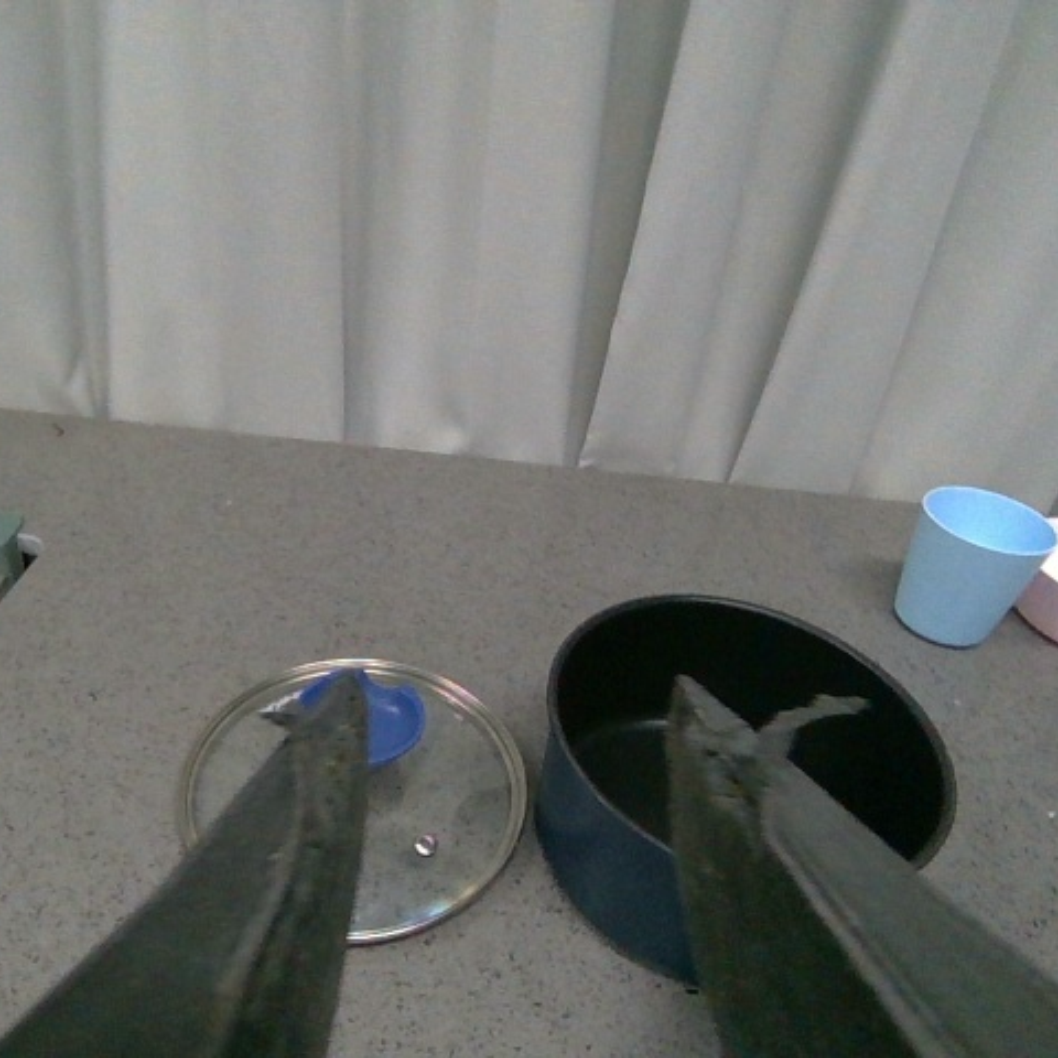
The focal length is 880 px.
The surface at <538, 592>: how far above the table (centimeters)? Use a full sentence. The surface at <538, 592> is 0.0 cm above the table.
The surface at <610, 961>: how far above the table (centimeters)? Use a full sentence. Measured up from the table, the surface at <610, 961> is at 0.0 cm.
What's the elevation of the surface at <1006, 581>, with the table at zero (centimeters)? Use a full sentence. The surface at <1006, 581> is 5.9 cm above the table.
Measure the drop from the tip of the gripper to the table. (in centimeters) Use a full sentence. The tool tip's height over the table is 27.5 cm.
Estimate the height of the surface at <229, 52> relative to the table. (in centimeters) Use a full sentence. Measured up from the table, the surface at <229, 52> is at 28.6 cm.
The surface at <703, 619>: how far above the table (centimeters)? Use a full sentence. Measured up from the table, the surface at <703, 619> is at 8.1 cm.
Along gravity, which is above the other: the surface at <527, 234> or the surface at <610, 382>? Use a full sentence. Of the surface at <527, 234> and the surface at <610, 382>, the surface at <527, 234> is higher.
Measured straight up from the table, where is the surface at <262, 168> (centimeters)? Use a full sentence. Measured up from the table, the surface at <262, 168> is at 21.4 cm.
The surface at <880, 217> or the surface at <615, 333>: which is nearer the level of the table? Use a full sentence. The one that's lower is the surface at <615, 333>.
